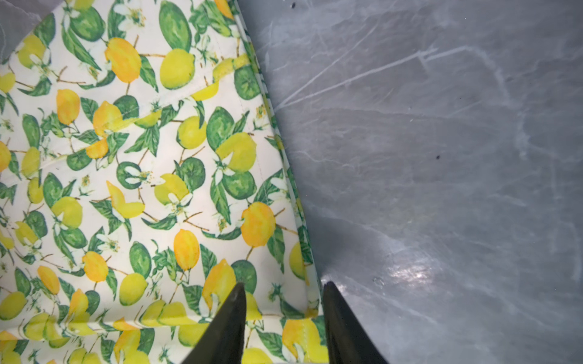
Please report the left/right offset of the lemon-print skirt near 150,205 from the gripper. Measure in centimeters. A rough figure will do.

Left by 9 cm.

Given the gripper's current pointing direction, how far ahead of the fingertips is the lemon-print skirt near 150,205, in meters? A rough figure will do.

0.05 m.

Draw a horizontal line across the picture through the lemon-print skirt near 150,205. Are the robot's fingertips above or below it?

Below.

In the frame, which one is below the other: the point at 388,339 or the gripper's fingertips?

The point at 388,339.

